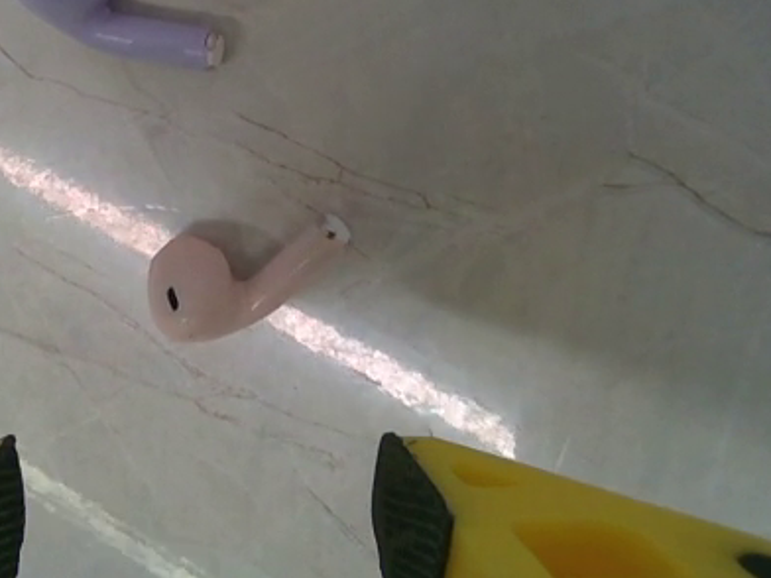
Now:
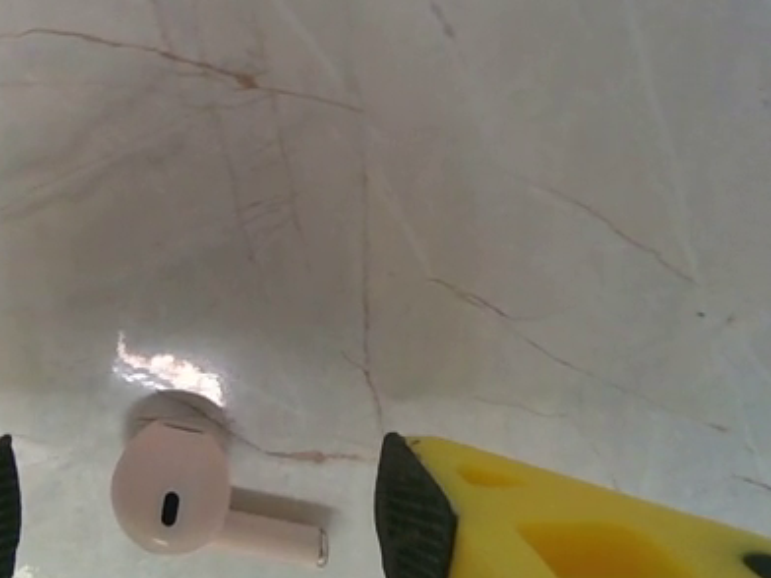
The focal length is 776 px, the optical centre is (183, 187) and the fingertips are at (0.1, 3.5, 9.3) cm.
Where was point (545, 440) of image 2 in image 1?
out of view
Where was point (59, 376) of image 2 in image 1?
[520, 133]
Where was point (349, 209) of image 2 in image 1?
out of view
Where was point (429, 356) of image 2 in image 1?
out of view
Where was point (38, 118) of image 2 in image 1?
out of view
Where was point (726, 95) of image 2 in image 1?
out of view
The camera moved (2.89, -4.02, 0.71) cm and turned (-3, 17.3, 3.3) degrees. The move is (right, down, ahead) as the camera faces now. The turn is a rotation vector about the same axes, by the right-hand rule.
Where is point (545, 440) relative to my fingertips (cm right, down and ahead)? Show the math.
Same point in image 1: out of view, so can't triangulate
Depth: about 10.5 cm
Right of the camera = (x - centre x) * depth / focal length = (545 - 183) * 10.5 / 776 = 4.9 cm
Down from the camera = (y - centre y) * depth / focal length = (440 - 187) * 10.5 / 776 = 3.4 cm
From the fingertips = (right, down, depth) - fingertips = (4.9, 3.4, 10.5) - (0.1, 3.5, 9.3) = (4.8, -0.1, 1.2) cm
Is that point where the fingertips would close? maybe
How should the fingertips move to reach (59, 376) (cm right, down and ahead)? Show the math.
Same point in image 1: (520, 133)
Lens distortion: small
With the camera's turn undone = (520, 133) rotated by (3, -17.3, -3.3) degrees = (264, 86)
Parallax in y = 86 - 376 = -290 px
Pixels from centre = 86 - 187 = -101 px
Depth = (focal length * move down - pixels from centre * move ahead) / parallax = (776 * (-4.02) - (-101) * 0.71) / (-290) = (-3119.52 - (-71.71)) / (-290) = -3047.81 / (-290) = 10.5 cm
Right of the camera = (x - centre x) * depth / focal length = (59 - 183) * 10.5 / 776 = -1.7 cm
Down from the camera = (y - centre y) * depth / focal length = (376 - 187) * 10.5 / 776 = 2.6 cm
From the fingertips = (right, down, depth) - fingertips = (-1.7, 2.6, 10.5) - (0.1, 3.5, 9.3) = (-1.8, -0.9, 1.2) cm
Is that point where the fingertips would close? no
